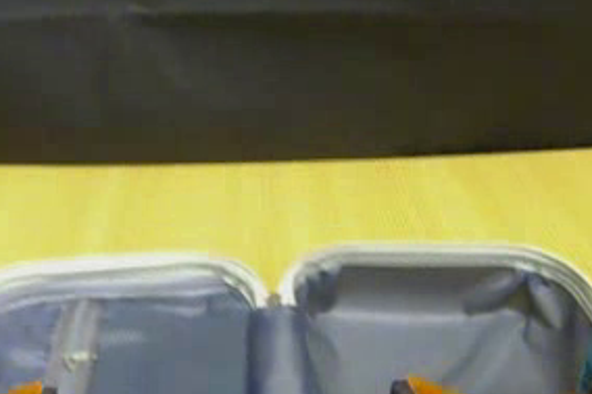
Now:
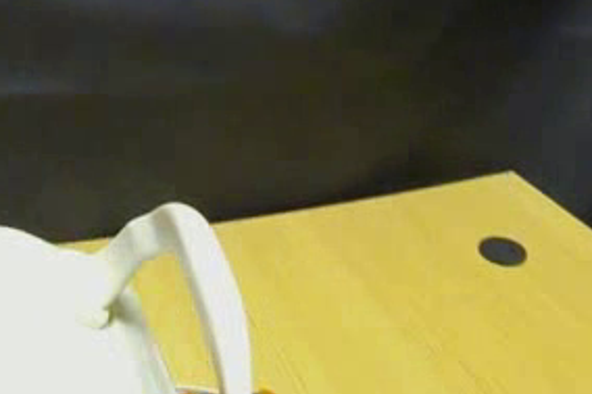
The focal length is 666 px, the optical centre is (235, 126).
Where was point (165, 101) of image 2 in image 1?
[481, 32]
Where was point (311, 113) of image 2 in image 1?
out of view
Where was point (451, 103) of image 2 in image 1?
out of view
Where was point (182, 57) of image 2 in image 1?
out of view
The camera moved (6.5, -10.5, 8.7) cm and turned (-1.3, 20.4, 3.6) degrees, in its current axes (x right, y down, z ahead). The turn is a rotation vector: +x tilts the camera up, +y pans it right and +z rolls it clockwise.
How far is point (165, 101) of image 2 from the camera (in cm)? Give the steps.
In image 1: (481, 32)
Lens distortion: too large to triangulate
Estimated depth ≈ 58.5 cm
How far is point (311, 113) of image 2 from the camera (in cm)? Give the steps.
In image 1: out of view, so can't triangulate
Estimated depth ≈ 64.5 cm
